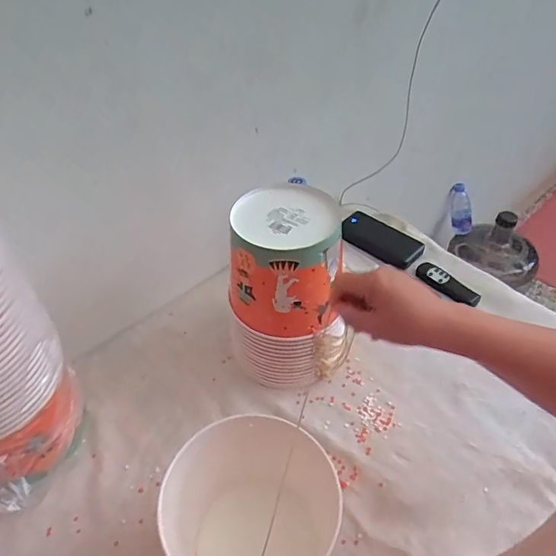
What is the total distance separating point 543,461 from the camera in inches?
22.37

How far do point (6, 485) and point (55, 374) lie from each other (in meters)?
0.144

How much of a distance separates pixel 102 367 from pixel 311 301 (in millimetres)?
346

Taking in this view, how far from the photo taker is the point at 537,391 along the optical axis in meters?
0.396

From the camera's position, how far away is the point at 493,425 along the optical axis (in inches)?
23.48

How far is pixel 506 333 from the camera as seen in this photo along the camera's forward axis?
40.2cm

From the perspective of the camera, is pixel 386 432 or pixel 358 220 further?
pixel 358 220

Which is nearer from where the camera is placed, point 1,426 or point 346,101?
point 1,426

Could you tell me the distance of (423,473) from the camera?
1.796ft

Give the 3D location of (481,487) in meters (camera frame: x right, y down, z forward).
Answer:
(0.242, 0.249, 0.539)

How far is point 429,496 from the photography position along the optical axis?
53.2 centimetres

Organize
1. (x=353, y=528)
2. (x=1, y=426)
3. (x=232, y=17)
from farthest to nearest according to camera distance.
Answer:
(x=232, y=17), (x=353, y=528), (x=1, y=426)

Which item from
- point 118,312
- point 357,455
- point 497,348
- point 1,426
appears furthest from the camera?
point 118,312

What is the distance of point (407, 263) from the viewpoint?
82.9 cm

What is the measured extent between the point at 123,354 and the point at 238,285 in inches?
10.14

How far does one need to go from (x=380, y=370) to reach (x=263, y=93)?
682 millimetres

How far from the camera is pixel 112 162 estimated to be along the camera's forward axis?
0.839 metres

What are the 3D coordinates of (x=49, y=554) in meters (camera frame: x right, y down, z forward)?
(-0.251, 0.303, 0.497)

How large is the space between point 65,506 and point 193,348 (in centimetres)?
26.0

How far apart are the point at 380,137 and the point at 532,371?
85.0cm

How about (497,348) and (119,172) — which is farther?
(119,172)

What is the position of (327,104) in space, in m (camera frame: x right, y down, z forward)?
(0.111, -0.390, 1.021)

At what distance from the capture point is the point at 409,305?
41.2cm
